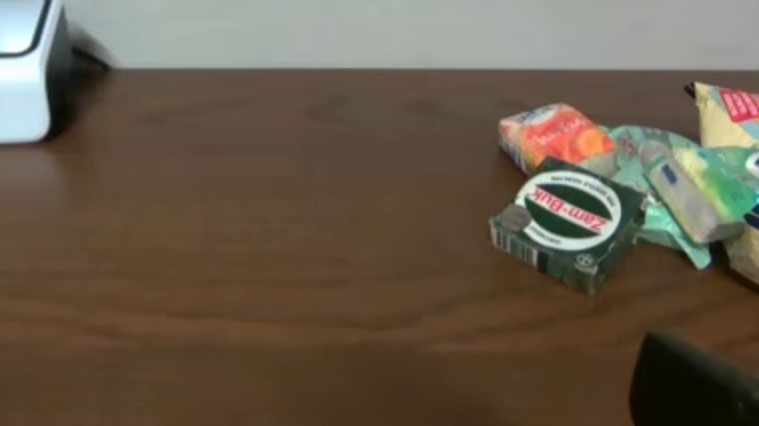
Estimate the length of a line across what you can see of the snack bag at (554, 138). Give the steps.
Actual size ≈ 7.4 cm
Endpoints: (499, 137), (611, 140)
Size in the image = √((611 - 499)² + (140 - 137)²) = 112 px
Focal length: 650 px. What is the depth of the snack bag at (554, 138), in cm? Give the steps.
Depth = focal length × actual size / size in the image = 650 × 7.4 / 112 = 42.9 cm
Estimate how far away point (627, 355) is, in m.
0.313
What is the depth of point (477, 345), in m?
0.321
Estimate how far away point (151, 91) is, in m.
0.582
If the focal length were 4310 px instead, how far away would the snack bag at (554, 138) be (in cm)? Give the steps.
Depth = focal length × actual size / size in the image = 4310 × 7.4 / 112 = 284.8 cm
